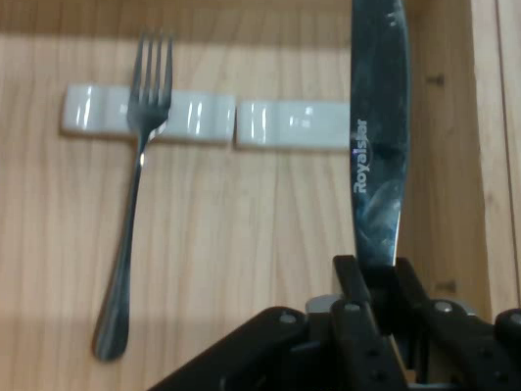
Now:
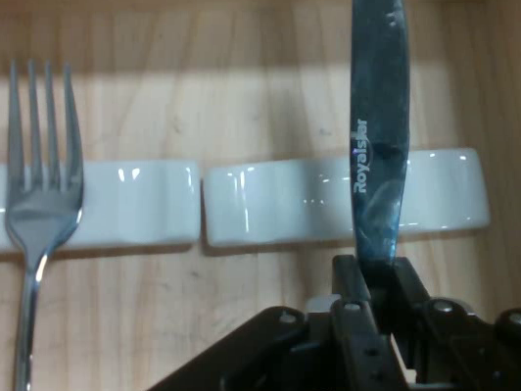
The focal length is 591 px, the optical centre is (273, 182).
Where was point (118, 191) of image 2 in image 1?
[189, 108]
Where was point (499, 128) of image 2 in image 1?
[417, 95]
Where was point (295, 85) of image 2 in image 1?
[296, 59]
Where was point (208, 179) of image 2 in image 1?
[240, 107]
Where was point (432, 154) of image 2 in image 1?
hidden
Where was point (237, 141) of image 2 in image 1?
[259, 88]
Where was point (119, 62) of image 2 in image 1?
[195, 36]
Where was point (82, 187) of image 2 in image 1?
[170, 103]
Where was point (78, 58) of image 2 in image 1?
[171, 32]
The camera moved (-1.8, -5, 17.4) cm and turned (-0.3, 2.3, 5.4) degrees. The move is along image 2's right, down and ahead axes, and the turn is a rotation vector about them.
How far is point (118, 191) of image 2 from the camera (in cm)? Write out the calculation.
Same point in image 1: (189, 108)
Lens distortion: small
Without the rotation = (189, 108) rotated by (0.3, -2.3, -5.4) degrees = (158, 114)
Shift in y = 114 − 191 = -77 px
Pixels from centre = 114 − 182 = -68 px
Depth = (focal length × move down − pixels from centre × move ahead) / shift = (591 × (-5) − (-68) × 17.4) / (-77) = (-2955 − (-1183.2)) / (-77) = -1771.8 / (-77) = 23.0 cm
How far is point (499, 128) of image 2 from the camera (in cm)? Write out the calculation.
Same point in image 1: (417, 95)
Lens distortion: small
Without the rotation = (417, 95) rotated by (0.3, -2.3, -5.4) degrees = (383, 81)
Shift in x = 383 − 499 = -116 px
Pixels from centre = 383 − 273 = 110 px
Depth = (focal length × move right − pixels from centre × move ahead) / shift = (591 × (-1.8) − 110 × 17.4) / (-116) = (-1063.8 − 1914) / (-116) = -2977.8 / (-116) = 25.7 cm
